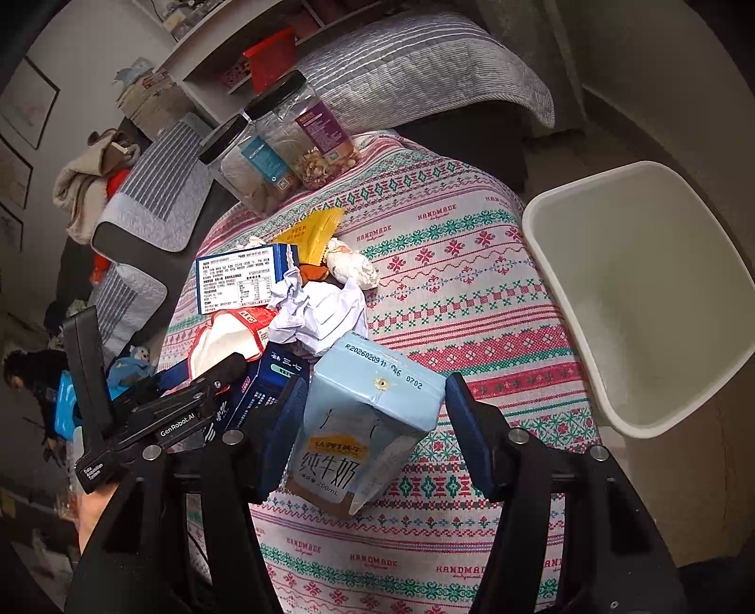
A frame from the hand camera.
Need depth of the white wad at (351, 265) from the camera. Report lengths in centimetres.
25.9 centimetres

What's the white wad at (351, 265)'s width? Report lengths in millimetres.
31 millimetres

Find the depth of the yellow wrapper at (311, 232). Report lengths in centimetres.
28.5 centimetres

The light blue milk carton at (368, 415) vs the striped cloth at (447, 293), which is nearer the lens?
the light blue milk carton

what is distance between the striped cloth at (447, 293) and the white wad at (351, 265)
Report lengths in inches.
3.5 inches

